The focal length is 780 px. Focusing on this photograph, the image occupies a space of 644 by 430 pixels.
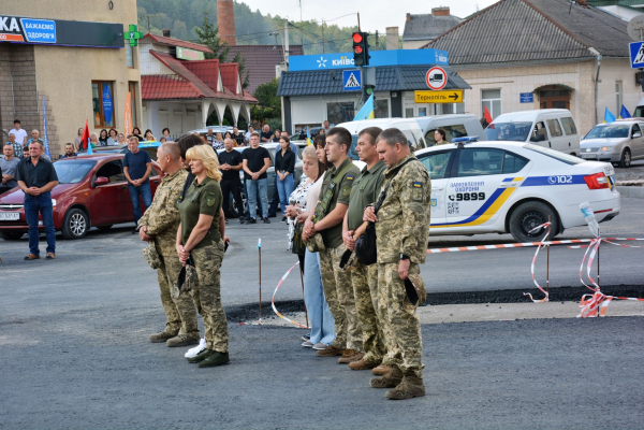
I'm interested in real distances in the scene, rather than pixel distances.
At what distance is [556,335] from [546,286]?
8.03 ft

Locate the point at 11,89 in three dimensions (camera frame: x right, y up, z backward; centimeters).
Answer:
(-1138, 458, -2862)

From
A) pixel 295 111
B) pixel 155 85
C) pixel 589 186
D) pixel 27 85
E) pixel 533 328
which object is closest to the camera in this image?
pixel 533 328

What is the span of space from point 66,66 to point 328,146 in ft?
85.0

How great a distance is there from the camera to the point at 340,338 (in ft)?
22.5

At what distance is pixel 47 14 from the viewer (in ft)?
95.9

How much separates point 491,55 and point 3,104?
31136 mm

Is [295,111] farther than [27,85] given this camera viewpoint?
Yes

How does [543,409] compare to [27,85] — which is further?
[27,85]

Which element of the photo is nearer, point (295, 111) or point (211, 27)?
point (295, 111)

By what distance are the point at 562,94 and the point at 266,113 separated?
25372 mm

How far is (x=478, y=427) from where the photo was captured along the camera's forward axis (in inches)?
188

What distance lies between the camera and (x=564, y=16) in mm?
51125

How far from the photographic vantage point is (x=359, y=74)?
21.2 meters

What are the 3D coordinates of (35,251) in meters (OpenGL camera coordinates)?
(-4.94, -0.62, -13.50)

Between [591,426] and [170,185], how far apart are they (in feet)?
14.2

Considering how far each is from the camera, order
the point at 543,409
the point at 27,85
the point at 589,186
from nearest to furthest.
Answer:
1. the point at 543,409
2. the point at 589,186
3. the point at 27,85

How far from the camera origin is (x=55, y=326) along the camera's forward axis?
8305mm

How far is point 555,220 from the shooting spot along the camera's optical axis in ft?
41.1

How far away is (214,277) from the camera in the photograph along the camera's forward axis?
654cm

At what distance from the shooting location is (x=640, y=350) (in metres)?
6.46

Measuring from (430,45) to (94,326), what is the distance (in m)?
46.8

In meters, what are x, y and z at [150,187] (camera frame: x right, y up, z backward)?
(-3.88, 0.62, -17.72)
